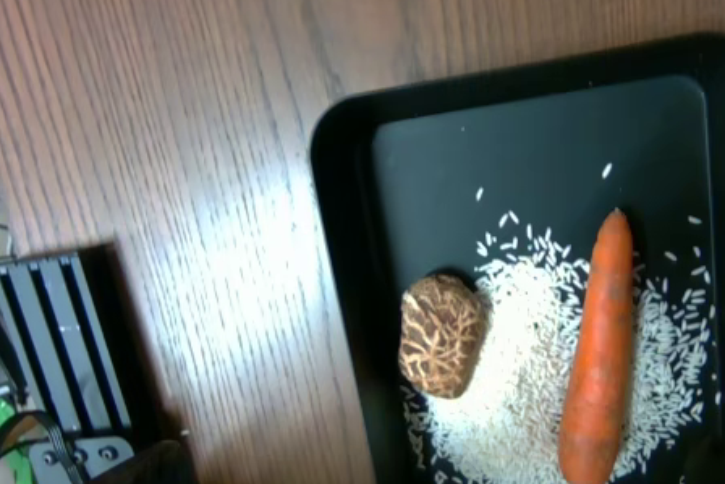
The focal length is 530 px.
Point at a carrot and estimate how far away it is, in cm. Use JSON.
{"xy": [601, 377], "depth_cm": 24.7}
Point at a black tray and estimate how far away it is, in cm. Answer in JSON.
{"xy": [654, 107], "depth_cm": 23.7}
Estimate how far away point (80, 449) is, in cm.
30.2
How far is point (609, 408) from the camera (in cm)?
24.9
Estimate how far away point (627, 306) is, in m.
0.242
